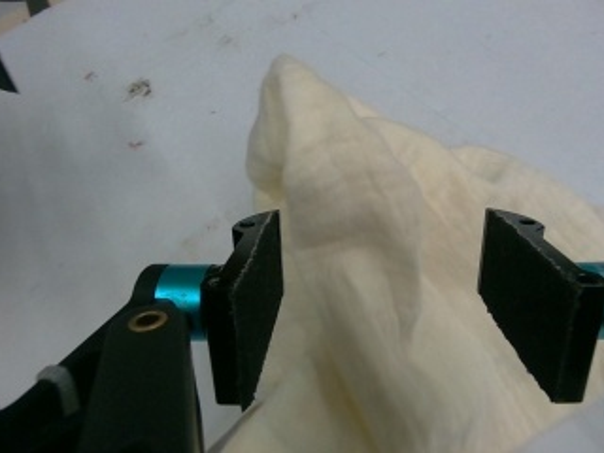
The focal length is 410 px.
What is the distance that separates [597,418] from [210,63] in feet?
0.99

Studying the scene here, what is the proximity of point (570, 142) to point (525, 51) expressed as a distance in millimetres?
76

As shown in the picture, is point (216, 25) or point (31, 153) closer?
point (31, 153)

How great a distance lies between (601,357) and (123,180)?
0.860 feet

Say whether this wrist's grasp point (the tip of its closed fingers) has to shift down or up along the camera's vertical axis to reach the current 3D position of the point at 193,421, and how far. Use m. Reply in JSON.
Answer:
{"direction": "down", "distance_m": 0.017}

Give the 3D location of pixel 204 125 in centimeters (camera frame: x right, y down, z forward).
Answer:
(-6.1, -6.5, 26.9)

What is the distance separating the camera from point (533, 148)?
0.20 metres

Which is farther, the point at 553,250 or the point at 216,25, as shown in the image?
the point at 216,25

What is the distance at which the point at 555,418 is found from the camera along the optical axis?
143 mm

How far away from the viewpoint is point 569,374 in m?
0.07

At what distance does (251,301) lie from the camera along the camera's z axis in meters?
0.08

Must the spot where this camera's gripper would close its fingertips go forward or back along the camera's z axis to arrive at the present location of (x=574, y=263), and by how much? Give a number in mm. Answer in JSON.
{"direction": "back", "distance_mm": 41}

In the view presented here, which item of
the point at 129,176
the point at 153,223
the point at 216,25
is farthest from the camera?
the point at 216,25

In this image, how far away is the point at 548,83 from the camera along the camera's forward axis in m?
0.22

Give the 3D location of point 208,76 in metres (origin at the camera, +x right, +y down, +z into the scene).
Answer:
(-0.065, -0.105, 0.294)

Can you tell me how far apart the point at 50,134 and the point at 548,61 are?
1.082ft

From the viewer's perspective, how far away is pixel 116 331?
0.06 metres

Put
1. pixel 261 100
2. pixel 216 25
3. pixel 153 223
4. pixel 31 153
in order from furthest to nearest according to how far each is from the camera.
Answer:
pixel 216 25 > pixel 31 153 > pixel 153 223 > pixel 261 100

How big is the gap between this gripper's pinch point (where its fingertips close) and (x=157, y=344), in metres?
0.06

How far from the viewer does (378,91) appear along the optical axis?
25.0cm

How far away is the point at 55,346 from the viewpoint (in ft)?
0.69

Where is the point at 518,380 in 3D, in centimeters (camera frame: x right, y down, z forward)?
(8.3, 5.9, 15.1)

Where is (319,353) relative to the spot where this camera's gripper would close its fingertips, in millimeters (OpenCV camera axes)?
(-11, 47, 61)

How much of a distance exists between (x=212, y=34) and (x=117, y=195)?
150mm

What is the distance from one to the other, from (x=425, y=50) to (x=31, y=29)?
350 millimetres

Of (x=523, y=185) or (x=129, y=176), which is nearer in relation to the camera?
(x=523, y=185)

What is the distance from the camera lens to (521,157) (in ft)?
0.66
